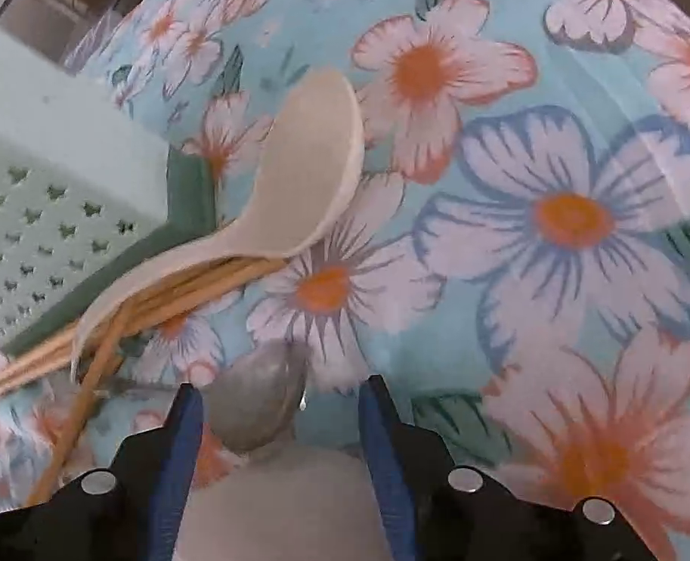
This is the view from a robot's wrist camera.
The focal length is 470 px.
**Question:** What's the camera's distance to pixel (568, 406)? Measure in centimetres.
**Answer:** 9.0 cm

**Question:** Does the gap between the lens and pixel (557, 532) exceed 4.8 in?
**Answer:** Nope

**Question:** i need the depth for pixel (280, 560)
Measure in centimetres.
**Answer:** 10.5 cm

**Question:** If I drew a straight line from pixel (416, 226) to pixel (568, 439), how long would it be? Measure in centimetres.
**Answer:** 6.8 cm

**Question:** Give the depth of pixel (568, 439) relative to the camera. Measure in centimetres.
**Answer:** 8.8 cm

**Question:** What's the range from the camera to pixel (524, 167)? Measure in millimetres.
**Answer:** 112 mm

